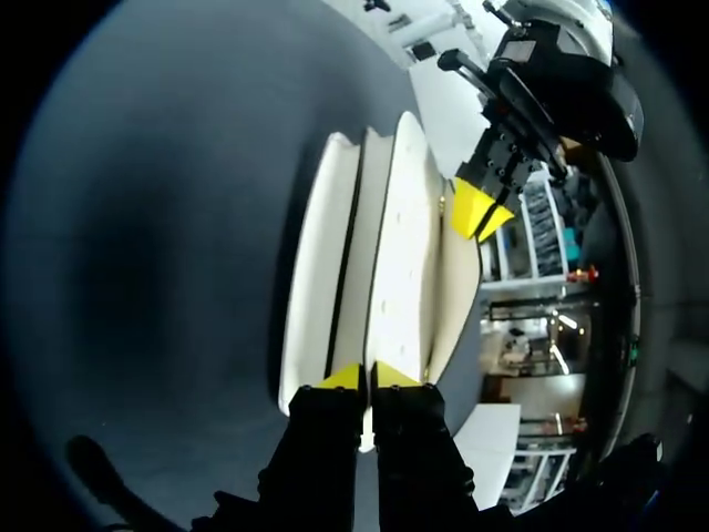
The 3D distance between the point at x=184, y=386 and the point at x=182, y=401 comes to 0.9 cm.
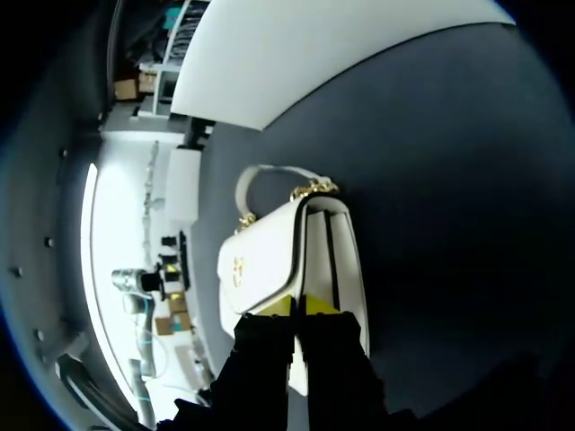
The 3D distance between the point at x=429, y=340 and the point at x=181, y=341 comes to 348.1 cm.
